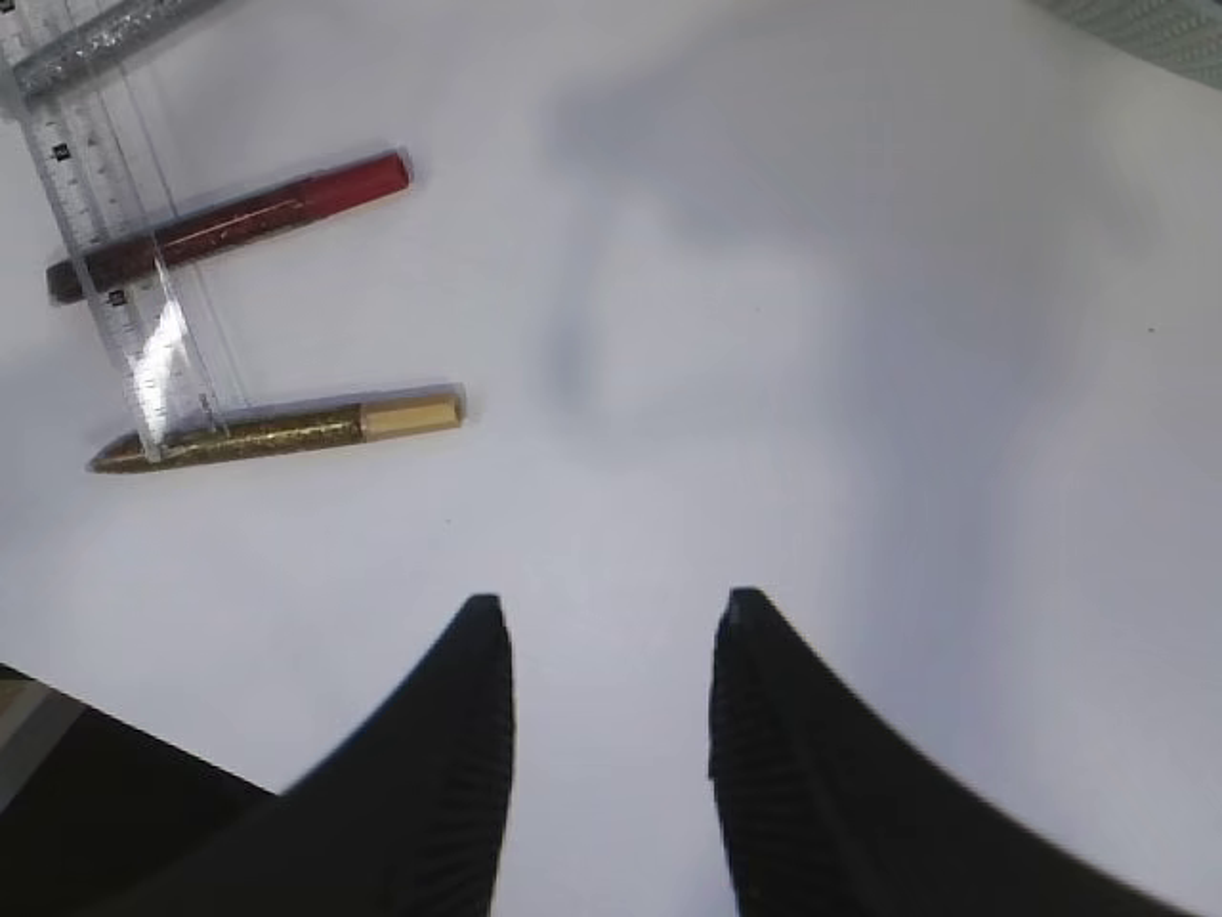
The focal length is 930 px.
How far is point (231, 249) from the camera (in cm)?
32.3
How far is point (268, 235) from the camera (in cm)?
31.5
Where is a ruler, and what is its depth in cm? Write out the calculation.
Location: (86, 134)
Endpoints: (64, 235), (171, 200)
Size in the image = √((171 - 64)² + (235 - 200)²) = 113 px
Physical size ≈ 3.7 cm
Distance = focal length · physical size / size in the image = 930 · 3.7 / 113 = 30.5 cm
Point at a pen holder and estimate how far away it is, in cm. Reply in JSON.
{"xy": [1169, 33], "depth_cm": 24.8}
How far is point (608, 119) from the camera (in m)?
0.31
